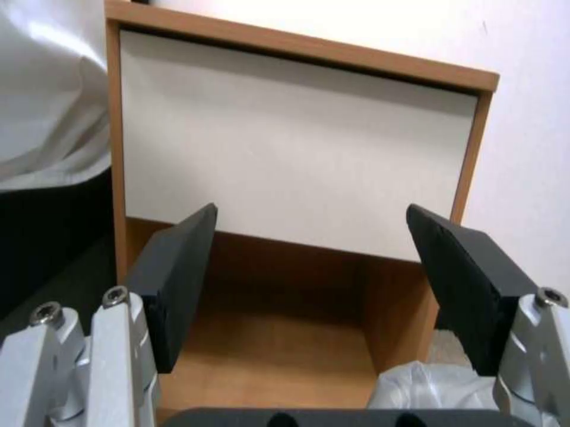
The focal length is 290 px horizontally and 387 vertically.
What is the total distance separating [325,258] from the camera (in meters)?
0.643

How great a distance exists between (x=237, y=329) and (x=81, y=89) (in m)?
0.366

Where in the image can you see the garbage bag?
(434,385)

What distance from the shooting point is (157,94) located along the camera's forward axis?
0.281m

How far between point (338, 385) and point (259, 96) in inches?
14.22

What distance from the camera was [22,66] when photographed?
0.250m

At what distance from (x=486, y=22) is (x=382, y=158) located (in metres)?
0.453

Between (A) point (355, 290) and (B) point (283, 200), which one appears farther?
(A) point (355, 290)

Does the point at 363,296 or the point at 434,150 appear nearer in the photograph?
the point at 434,150

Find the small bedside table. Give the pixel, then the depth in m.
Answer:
(297, 142), 0.291 m

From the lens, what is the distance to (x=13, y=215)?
292 millimetres

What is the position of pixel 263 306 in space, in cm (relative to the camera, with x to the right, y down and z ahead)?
(-4.6, 14.1, 59.1)

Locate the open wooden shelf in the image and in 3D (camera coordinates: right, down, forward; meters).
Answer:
[274,356], at (-0.020, 0.181, 0.492)

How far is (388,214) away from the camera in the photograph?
309 mm

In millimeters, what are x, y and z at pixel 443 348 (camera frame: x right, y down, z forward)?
(371, 237, 679)

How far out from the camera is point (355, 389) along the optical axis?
461mm

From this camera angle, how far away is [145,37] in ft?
0.878

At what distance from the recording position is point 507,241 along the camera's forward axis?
2.176ft

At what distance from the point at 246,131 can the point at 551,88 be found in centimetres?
65.9

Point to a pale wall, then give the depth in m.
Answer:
[528,119], 0.597 m

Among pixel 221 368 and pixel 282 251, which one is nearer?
pixel 221 368
